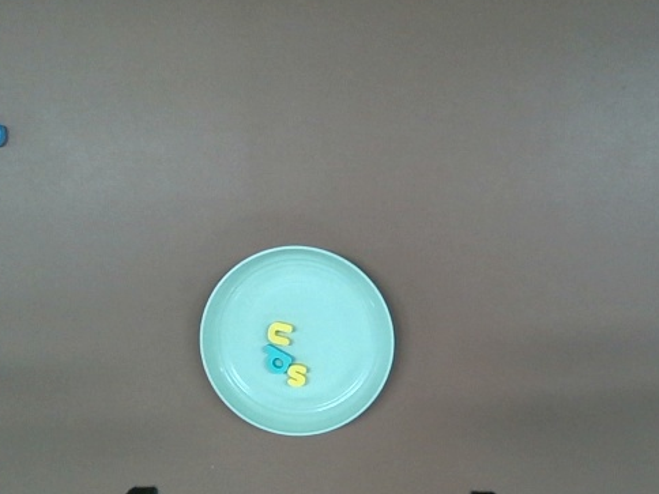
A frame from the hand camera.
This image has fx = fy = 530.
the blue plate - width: 198mm
